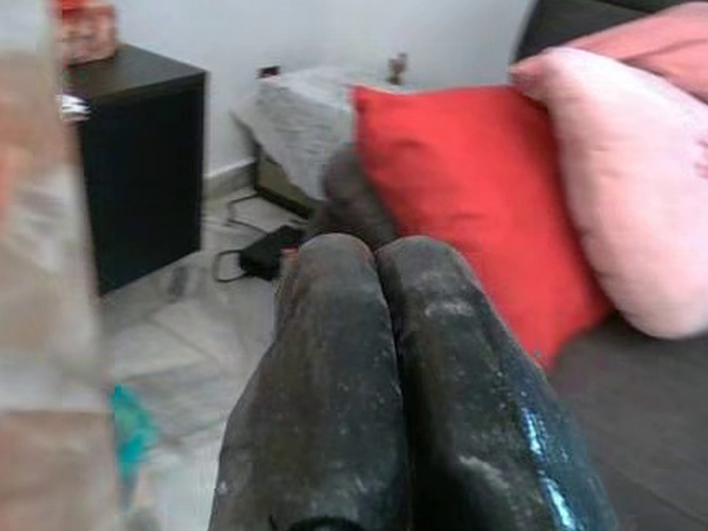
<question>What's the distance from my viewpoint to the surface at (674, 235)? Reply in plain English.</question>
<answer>It's roughly 0.676 m from the lens.</answer>
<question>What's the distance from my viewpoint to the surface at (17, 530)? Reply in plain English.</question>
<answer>It's roughly 0.271 m from the lens.</answer>
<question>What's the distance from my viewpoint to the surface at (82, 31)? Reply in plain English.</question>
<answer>It's roughly 0.951 m from the lens.</answer>
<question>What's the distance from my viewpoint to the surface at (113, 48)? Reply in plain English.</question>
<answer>It's roughly 1.030 m from the lens.</answer>
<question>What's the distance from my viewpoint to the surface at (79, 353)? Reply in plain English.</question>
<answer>It's roughly 0.274 m from the lens.</answer>
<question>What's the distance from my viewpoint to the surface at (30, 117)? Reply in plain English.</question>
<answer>It's roughly 0.221 m from the lens.</answer>
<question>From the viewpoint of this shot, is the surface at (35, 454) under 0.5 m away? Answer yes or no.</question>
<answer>Yes</answer>
